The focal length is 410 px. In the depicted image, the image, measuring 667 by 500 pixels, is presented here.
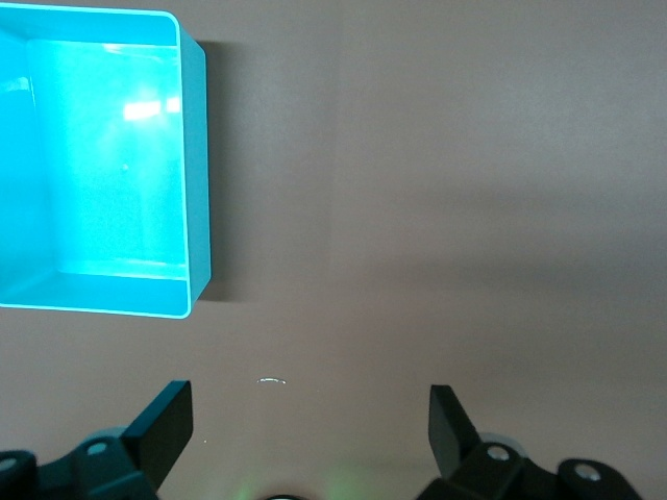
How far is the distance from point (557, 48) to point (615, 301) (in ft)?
1.12

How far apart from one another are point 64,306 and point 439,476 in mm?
587

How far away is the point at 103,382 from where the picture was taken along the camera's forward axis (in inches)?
24.05

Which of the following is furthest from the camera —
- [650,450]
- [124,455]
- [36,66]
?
[650,450]

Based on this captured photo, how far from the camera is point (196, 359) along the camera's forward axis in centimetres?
59.6

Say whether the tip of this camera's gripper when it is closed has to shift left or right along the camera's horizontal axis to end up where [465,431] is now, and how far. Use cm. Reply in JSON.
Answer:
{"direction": "right", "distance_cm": 4.8}

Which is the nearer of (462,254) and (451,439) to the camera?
(451,439)

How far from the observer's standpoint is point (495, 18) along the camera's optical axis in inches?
18.27

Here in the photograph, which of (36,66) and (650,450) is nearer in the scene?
(36,66)

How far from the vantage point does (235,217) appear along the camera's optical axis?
538mm

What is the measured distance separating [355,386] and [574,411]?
1.085ft

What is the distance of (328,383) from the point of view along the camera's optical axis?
59.9cm

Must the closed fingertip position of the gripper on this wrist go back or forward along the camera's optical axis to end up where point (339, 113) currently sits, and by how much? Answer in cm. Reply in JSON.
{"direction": "forward", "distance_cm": 33.3}

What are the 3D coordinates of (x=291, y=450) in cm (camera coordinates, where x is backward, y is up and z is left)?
(-63.3, -30.9, 7.2)

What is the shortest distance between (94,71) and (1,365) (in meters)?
0.46

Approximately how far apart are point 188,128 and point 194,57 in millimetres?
81

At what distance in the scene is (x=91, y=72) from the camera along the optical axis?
19.49 inches

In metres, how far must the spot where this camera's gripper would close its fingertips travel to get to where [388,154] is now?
0.40

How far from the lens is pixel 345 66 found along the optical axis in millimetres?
483

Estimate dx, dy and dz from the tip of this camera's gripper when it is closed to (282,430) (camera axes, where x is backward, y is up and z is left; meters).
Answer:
(-0.460, -0.212, 0.073)

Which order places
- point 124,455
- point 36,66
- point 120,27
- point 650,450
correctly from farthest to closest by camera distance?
point 650,450 > point 36,66 > point 120,27 > point 124,455

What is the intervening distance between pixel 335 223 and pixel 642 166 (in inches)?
15.52

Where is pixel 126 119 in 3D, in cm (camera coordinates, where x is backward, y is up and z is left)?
(-50.9, 17.2, 26.7)

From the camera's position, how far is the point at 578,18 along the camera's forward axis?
1.514ft

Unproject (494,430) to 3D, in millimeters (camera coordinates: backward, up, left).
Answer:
(-613, -269, -241)

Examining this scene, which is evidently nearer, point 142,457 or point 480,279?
point 142,457

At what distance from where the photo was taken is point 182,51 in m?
0.40
